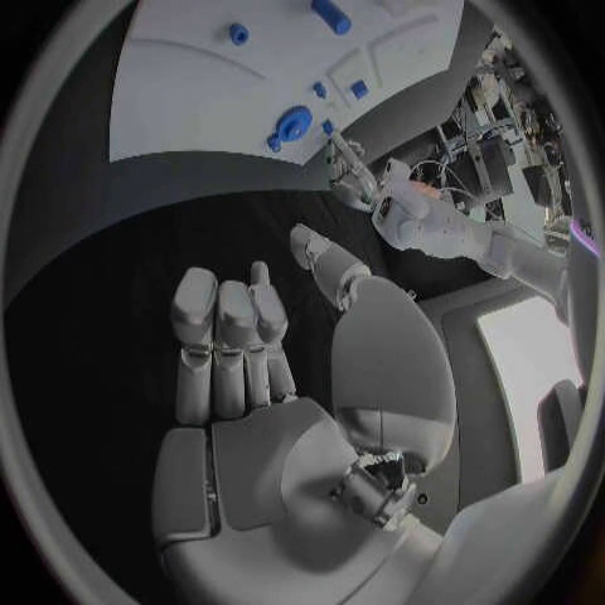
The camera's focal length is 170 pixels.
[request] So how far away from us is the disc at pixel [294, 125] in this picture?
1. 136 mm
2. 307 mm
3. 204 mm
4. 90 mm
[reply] 3.
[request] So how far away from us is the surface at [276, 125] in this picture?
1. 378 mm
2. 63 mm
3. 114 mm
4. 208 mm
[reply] 4.
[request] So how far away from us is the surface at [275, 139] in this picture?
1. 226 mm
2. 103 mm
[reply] 1.
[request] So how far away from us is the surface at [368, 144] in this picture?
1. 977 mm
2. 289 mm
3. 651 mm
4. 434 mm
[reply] 4.
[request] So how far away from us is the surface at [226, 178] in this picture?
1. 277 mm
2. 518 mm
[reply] 1.
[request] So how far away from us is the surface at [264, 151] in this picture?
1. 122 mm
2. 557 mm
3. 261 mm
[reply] 3.
